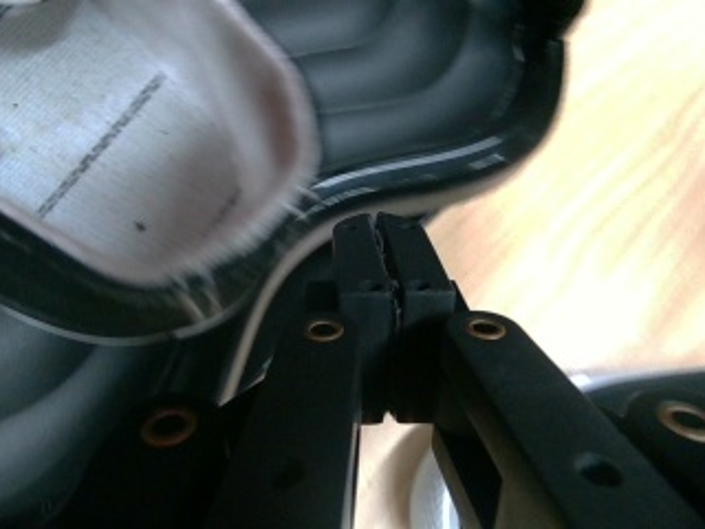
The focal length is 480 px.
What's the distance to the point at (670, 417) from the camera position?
6.1 centimeters

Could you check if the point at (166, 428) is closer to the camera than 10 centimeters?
Yes

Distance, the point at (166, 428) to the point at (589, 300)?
25.5 centimeters

